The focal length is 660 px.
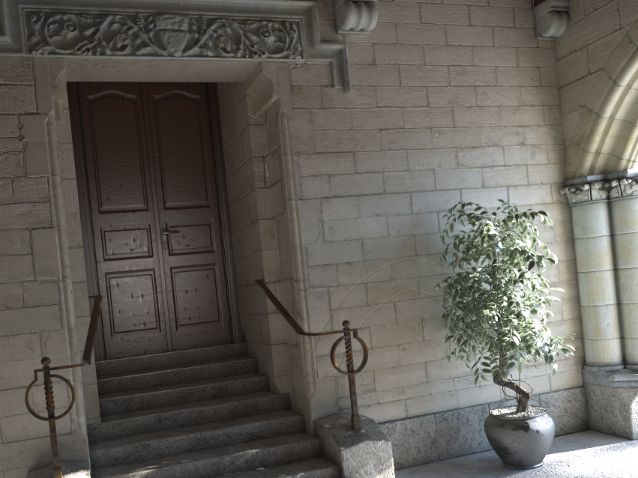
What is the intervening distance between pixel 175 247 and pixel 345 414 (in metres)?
1.86

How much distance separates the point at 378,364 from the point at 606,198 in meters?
1.92

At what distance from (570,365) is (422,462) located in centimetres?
130

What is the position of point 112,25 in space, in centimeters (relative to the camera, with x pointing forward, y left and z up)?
(367, 112, 116)

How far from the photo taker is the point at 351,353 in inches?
145

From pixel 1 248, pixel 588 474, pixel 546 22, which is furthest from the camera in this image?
pixel 546 22

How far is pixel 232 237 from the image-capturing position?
16.4 feet

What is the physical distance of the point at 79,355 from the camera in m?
3.83

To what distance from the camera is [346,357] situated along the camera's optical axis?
12.1 feet

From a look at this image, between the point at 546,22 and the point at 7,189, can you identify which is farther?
the point at 546,22

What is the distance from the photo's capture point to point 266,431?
391 cm

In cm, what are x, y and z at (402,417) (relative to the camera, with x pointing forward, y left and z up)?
(410, -53, -112)

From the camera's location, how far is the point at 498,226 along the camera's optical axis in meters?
3.98

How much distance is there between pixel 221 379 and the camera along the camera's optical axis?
448 centimetres

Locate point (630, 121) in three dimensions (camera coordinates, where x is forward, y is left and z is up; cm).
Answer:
(438, -200, 75)

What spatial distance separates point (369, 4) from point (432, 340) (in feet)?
6.87

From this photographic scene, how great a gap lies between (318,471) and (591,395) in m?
2.15

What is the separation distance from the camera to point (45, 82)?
355cm

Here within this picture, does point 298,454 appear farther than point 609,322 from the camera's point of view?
No

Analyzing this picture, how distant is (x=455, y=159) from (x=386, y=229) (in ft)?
2.27

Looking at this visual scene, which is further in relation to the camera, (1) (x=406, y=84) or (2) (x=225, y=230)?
(2) (x=225, y=230)

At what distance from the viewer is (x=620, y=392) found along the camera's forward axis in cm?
430

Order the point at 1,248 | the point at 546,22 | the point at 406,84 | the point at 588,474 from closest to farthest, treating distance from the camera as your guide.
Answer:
the point at 1,248 → the point at 588,474 → the point at 406,84 → the point at 546,22
